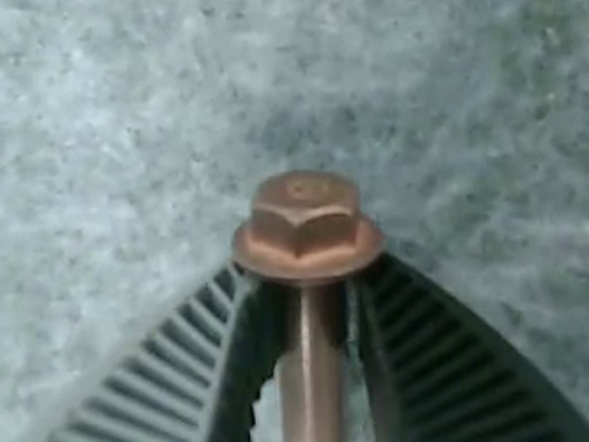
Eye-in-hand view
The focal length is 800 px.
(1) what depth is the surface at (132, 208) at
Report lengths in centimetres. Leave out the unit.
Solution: 13.8
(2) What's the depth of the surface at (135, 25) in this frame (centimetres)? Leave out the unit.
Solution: 13.4
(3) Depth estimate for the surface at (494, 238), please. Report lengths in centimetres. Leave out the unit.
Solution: 13.5
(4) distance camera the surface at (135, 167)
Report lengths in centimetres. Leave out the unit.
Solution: 13.7
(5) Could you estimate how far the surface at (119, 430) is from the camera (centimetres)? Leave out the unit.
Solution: 9.5
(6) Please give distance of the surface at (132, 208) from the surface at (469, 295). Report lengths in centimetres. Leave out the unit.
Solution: 5.9
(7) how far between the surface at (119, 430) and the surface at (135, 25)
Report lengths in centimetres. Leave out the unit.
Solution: 6.8
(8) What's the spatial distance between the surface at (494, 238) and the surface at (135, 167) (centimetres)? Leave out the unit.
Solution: 6.2
